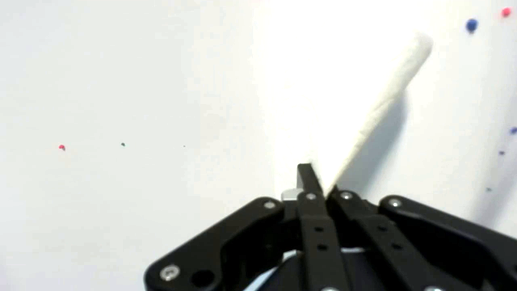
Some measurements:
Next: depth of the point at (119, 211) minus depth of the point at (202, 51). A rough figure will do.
84 mm.
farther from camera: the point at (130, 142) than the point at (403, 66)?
Yes.
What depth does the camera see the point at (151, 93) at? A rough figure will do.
232 mm.
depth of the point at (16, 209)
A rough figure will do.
318 mm.
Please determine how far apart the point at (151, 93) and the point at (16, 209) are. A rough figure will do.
224 mm.
